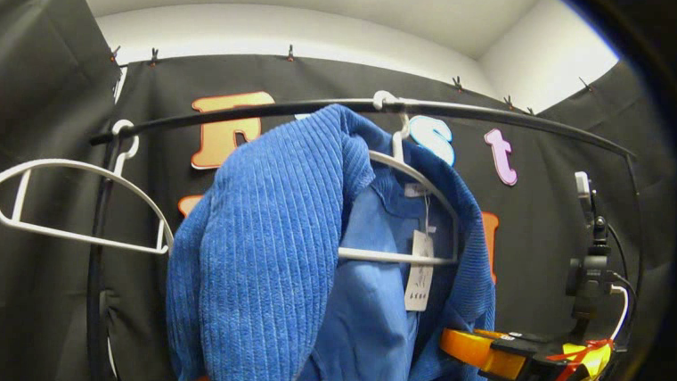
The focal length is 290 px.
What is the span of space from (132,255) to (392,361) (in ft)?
2.584

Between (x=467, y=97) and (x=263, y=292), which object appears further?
(x=467, y=97)

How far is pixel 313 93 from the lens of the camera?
0.942m

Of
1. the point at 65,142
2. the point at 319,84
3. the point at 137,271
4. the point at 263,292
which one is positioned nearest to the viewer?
the point at 263,292

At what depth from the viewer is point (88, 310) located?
0.209 meters

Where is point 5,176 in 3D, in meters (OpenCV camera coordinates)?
(-0.247, -0.029, 0.104)

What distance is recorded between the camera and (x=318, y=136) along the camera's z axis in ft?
0.513

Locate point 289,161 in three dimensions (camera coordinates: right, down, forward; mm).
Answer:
(-23, -16, 137)

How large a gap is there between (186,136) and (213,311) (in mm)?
863

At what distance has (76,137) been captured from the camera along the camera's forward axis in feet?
1.766

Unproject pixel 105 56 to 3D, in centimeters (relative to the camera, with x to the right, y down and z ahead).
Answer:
(-75.3, -61.0, 66.6)

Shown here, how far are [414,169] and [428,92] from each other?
0.904 metres

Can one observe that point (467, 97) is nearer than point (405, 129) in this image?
No

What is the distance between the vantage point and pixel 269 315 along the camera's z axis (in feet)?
0.295

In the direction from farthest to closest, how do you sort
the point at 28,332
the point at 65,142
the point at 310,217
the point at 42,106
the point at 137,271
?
the point at 137,271 → the point at 65,142 → the point at 42,106 → the point at 28,332 → the point at 310,217

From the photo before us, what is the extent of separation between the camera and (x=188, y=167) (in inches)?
29.95

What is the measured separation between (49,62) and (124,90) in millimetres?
471

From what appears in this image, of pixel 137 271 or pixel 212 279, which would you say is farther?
pixel 137 271

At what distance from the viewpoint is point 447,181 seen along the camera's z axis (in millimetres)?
279

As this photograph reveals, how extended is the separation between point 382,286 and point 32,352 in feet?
2.365

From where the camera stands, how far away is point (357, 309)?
201 mm

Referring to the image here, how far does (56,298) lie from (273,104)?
0.702 meters

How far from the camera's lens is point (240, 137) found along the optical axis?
2.706ft
